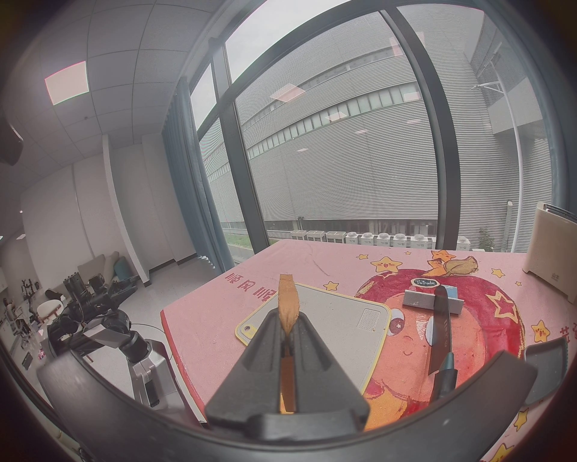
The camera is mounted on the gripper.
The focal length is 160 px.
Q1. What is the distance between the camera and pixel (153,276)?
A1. 2.52 meters

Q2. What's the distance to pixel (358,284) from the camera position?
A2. 0.33 meters

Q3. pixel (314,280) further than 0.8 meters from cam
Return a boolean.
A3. false

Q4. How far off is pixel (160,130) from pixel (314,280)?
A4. 3.97 meters

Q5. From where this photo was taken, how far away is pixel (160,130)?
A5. 2.28 meters

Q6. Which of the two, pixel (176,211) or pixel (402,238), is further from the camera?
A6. pixel (176,211)

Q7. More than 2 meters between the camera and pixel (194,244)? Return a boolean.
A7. true

